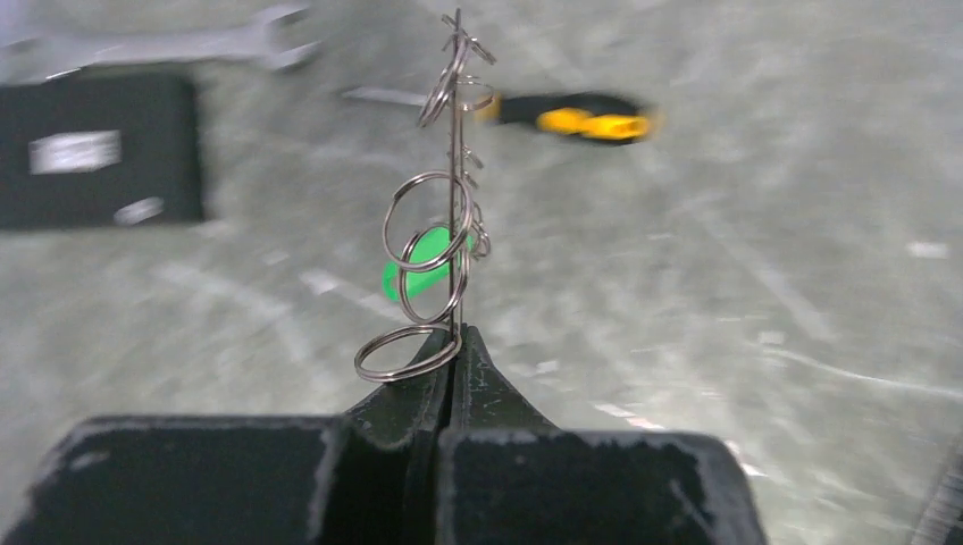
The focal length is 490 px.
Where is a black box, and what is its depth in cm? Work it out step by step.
Pixel: (98, 133)
Edge pixels: (96, 77), (102, 225)
Apparent span = √((102 − 96)² + (225 − 77)²) = 148 px
Real span ≈ 9.7 cm
Depth = focal length × real span ÷ apparent span = 490 × 9.7 ÷ 148 = 32.1 cm
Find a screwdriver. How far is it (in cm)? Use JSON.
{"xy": [600, 118], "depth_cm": 28.6}
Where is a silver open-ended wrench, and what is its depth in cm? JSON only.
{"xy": [51, 51], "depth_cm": 34.1}
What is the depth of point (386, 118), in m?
0.326
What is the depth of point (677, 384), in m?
0.317
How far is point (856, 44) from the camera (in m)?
0.298
